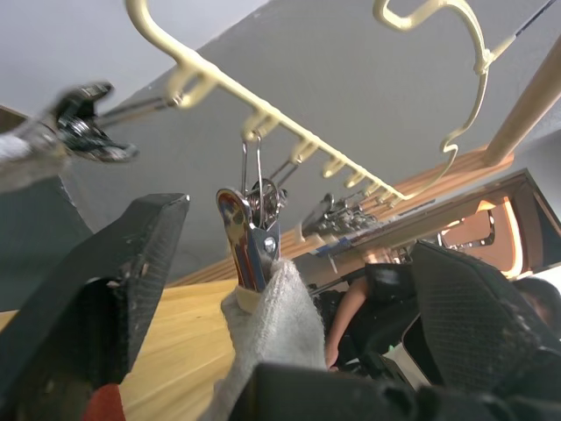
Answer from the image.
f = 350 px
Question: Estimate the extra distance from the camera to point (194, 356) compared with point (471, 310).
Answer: 325 millimetres

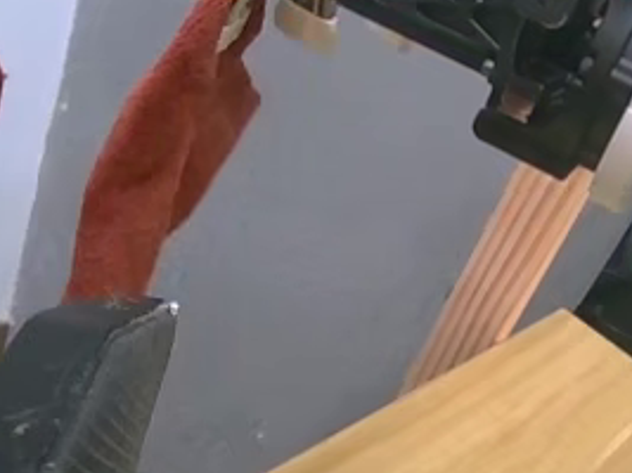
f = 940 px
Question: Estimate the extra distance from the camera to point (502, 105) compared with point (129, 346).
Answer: 132 millimetres

